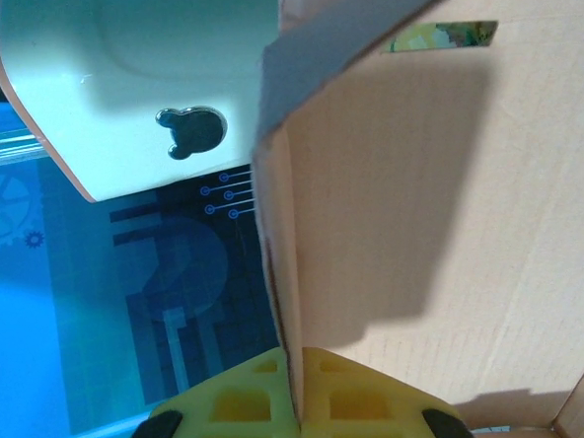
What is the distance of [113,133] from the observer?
22.7 centimetres

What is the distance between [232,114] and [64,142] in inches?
3.84

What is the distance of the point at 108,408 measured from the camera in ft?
1.901

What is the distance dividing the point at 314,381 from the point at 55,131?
0.686 ft

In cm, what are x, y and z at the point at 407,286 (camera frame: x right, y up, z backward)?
(3.1, -1.8, -10.3)

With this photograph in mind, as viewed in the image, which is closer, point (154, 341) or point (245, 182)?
point (154, 341)

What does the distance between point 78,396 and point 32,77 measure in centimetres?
55.4

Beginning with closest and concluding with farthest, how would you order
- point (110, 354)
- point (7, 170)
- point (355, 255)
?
point (355, 255) < point (110, 354) < point (7, 170)

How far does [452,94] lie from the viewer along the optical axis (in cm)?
7.6

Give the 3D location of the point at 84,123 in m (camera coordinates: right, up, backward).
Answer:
(-0.115, 0.053, -0.214)

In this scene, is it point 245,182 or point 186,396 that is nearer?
point 186,396

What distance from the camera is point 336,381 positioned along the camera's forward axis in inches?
2.85

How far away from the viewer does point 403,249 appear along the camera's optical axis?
95 mm

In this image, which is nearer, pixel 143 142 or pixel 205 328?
pixel 143 142

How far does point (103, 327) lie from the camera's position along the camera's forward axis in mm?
614

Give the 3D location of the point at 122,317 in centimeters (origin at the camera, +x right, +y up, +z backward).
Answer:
(-27.4, -15.9, -62.2)

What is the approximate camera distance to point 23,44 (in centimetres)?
18.9

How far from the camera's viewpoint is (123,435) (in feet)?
1.872

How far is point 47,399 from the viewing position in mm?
574

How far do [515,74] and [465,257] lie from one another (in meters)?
0.045

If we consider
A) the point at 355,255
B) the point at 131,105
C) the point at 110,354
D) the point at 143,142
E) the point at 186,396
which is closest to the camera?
the point at 186,396

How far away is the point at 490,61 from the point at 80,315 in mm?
687

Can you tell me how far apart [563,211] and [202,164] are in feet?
0.751
